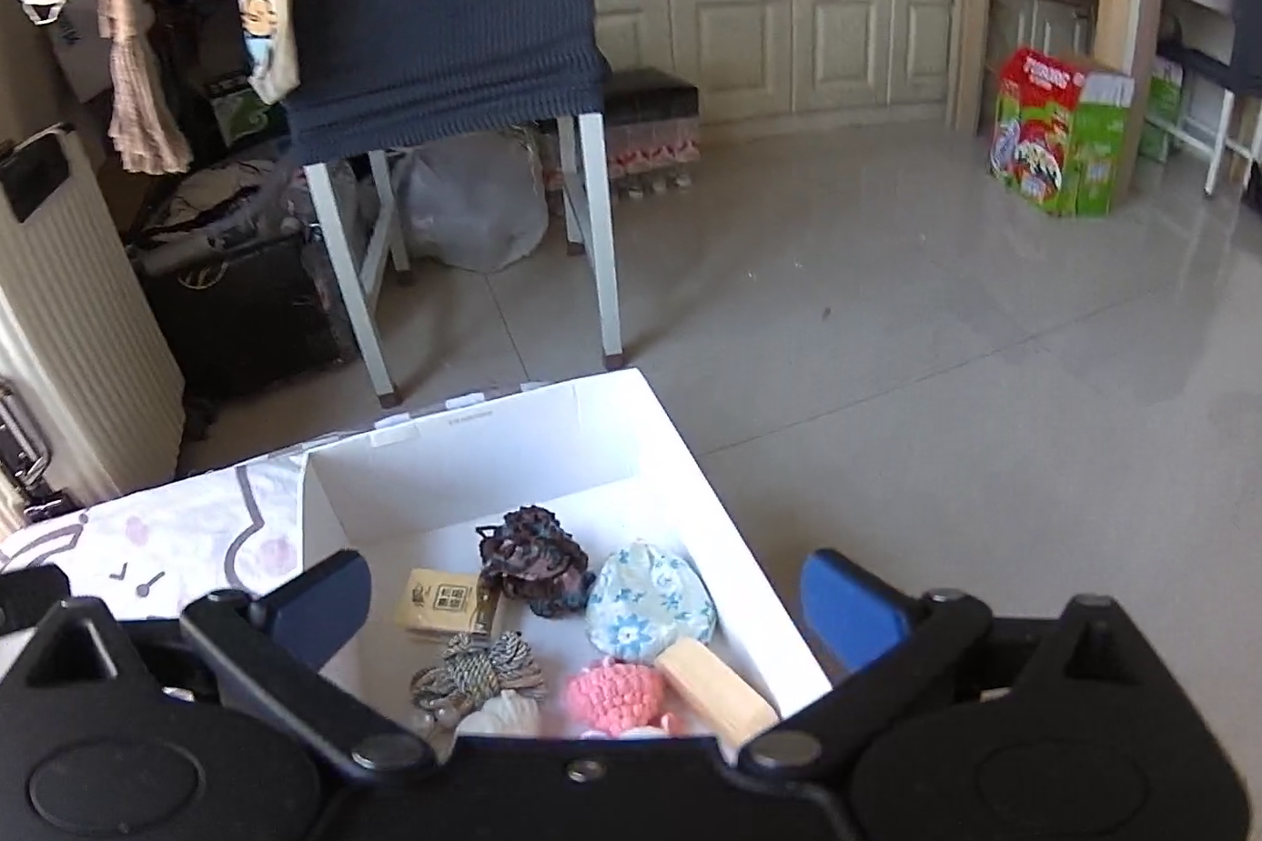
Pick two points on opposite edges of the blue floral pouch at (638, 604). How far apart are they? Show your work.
True size ≈ 8.5 cm
Opposite edges: (587, 623), (702, 582)
Apparent size = √((702 - 587)² + (623 - 582)²) = 122 px
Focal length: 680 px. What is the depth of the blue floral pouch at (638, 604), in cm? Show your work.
Distance from the camera = focal length × true size / apparent size = 680 × 8.5 / 122 = 47.4 cm
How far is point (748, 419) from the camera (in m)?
0.870
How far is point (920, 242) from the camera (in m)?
1.201
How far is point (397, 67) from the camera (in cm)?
65.4
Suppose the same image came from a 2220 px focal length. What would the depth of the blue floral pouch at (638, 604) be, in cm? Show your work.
Distance from the camera = focal length × true size / apparent size = 2220 × 8.5 / 122 = 154.7 cm
